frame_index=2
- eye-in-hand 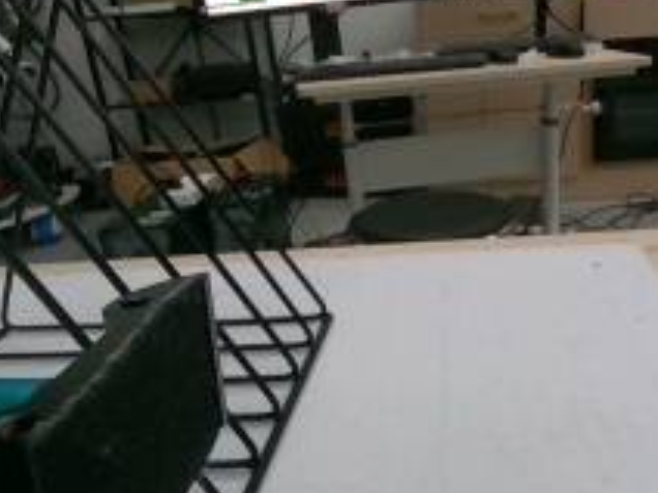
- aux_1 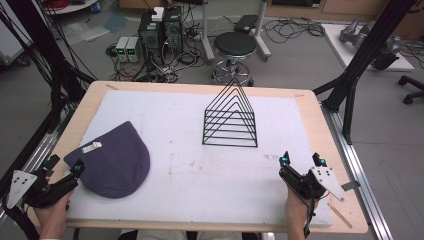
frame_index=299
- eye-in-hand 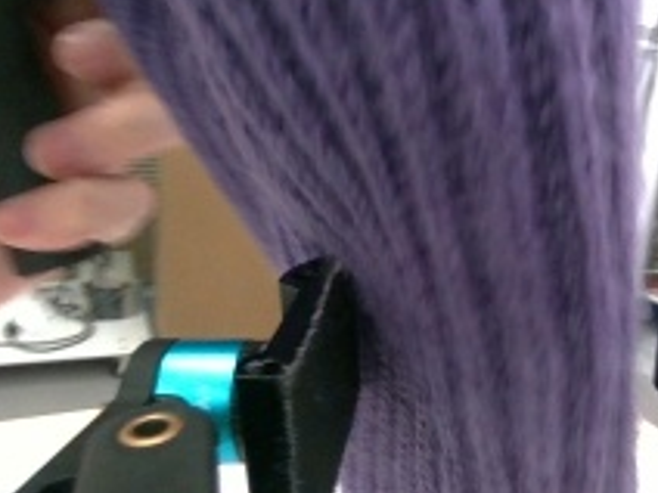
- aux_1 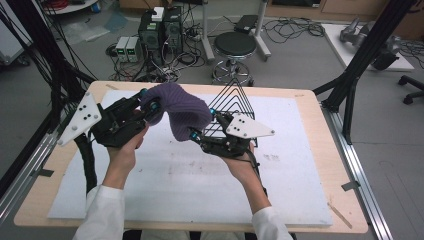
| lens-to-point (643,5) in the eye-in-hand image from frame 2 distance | 2.27 m. |
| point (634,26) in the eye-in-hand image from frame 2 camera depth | 2.30 m. |
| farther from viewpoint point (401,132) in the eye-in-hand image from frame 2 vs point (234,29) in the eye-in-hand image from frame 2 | Point (234,29) in the eye-in-hand image from frame 2. |
